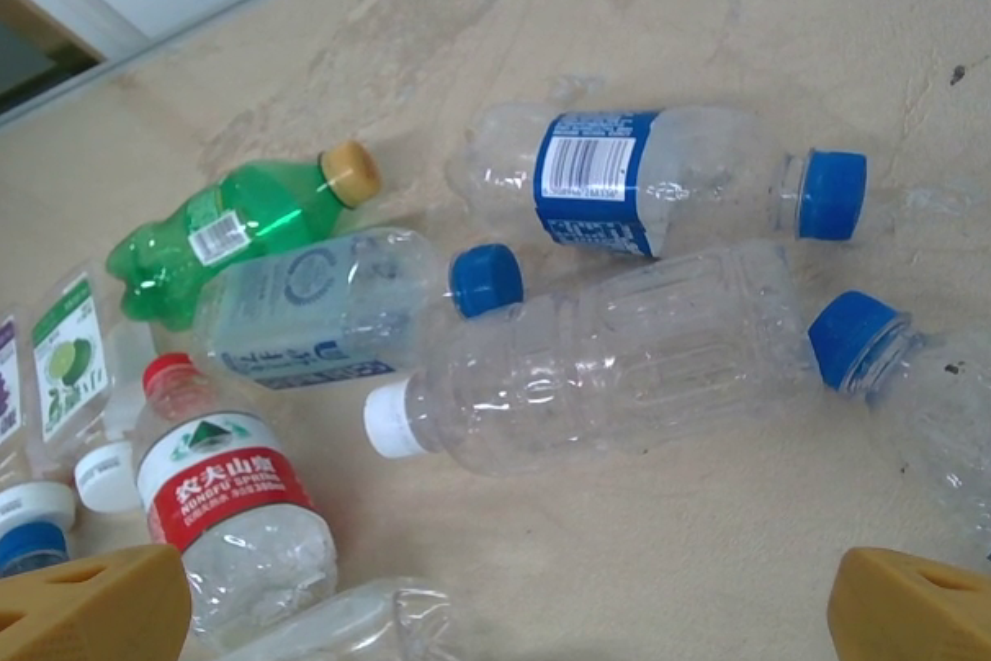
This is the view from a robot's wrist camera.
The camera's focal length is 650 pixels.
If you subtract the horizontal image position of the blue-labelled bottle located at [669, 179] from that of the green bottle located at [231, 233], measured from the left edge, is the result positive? no
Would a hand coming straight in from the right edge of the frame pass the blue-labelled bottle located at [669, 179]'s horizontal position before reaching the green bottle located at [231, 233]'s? yes
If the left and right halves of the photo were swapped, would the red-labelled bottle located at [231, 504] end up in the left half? no
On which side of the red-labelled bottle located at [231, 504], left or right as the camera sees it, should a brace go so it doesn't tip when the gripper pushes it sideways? left
